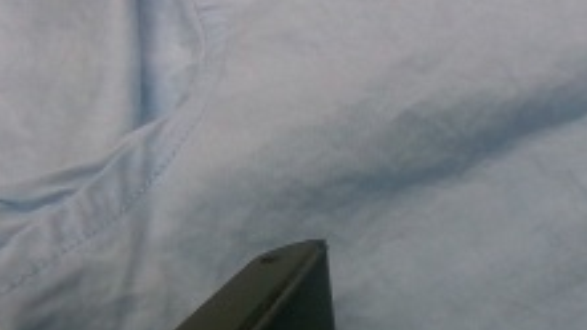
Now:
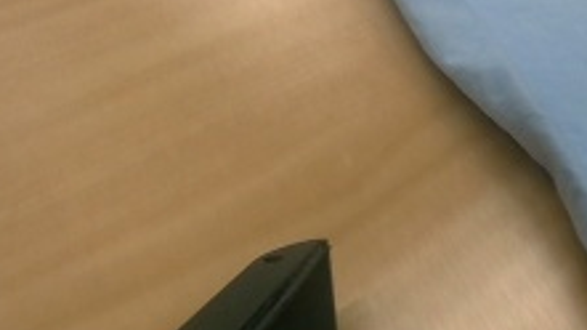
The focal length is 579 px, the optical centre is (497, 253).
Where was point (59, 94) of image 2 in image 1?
out of view
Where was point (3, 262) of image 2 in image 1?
out of view
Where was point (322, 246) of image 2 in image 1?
on the gripper
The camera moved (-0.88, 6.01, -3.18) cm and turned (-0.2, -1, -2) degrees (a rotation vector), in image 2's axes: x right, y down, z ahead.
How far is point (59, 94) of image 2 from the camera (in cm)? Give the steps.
Same point in image 1: out of view, so can't triangulate
Depth by eye ≈ 13.3 cm
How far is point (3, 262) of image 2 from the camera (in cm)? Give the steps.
Same point in image 1: out of view, so can't triangulate
Depth by eye ≈ 11.3 cm
